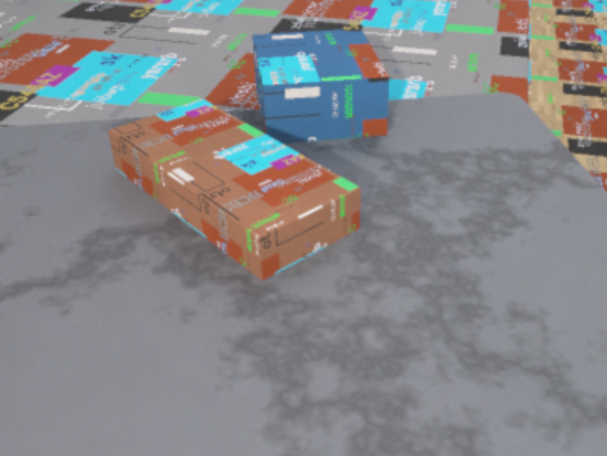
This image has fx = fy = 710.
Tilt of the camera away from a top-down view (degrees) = 55
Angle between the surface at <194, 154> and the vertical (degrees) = 90
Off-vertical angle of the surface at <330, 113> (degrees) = 0
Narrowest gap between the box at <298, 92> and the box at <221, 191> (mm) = 22
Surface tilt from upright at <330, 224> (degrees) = 0
